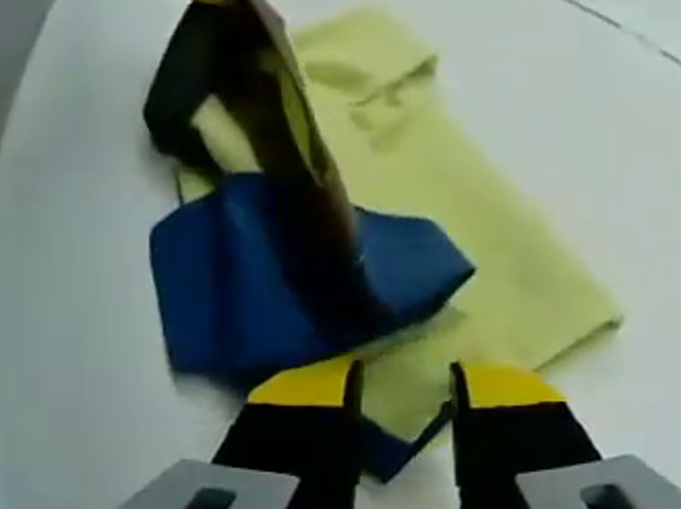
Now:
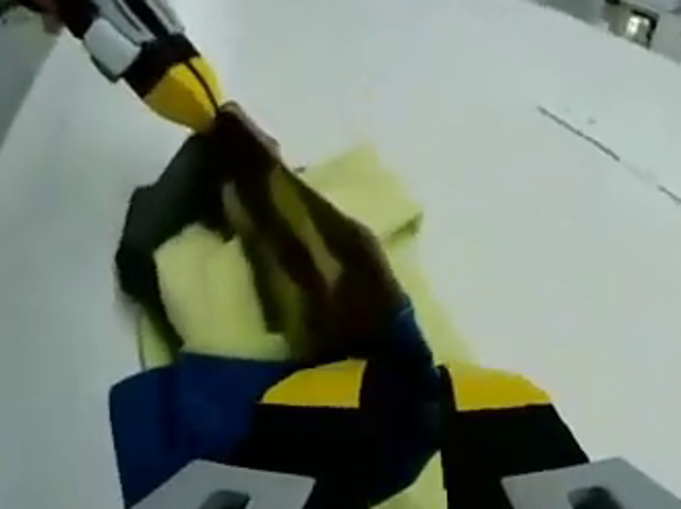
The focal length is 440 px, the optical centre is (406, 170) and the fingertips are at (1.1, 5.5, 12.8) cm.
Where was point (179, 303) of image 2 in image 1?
[217, 139]
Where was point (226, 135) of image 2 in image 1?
[239, 5]
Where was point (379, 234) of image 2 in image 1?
[400, 72]
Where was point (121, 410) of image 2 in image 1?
[162, 251]
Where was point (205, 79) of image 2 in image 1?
out of view
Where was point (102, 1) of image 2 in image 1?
out of view
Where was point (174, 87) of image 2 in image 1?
out of view
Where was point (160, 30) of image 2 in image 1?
out of view
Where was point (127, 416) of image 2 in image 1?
[169, 252]
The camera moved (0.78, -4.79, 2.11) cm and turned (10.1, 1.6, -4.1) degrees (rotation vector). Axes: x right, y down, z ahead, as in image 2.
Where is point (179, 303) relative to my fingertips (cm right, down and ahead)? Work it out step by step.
In image 1: (217, 139)
Lens distortion: too large to triangulate
Depth by eye ~ 17.0 cm
Right of the camera ~ -10.1 cm
Down from the camera ~ 5.9 cm
Offset = (right, down, depth) - fingertips = (-10.1, 5.9, 17.0) - (1.1, 5.5, 12.8) = (-11.2, 0.4, 4.2) cm
If I closed now, would that point be between the fingertips? no
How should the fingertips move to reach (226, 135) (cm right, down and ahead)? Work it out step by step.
In image 1: (239, 5)
Lens distortion: too large to triangulate
Depth by eye ~ 22.0 cm
Right of the camera ~ -9.5 cm
Down from the camera ~ -1.9 cm
Offset = (right, down, depth) - fingertips = (-9.5, -1.9, 22.0) - (1.1, 5.5, 12.8) = (-10.6, -7.4, 9.2) cm
If I closed now, would that point be between the fingertips? no
